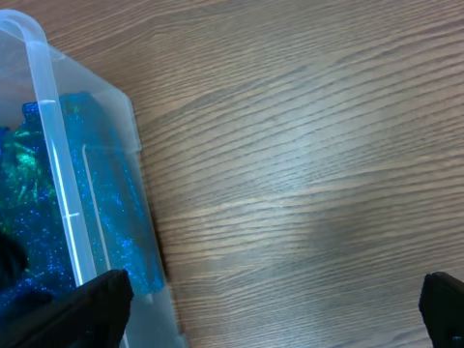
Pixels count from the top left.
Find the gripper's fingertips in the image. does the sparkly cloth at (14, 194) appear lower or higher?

Higher.

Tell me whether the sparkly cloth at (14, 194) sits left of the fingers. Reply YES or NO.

YES

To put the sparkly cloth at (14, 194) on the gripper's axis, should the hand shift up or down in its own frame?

Down.

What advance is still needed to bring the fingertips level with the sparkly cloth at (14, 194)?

0.187m.

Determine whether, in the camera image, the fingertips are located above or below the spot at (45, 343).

Above.

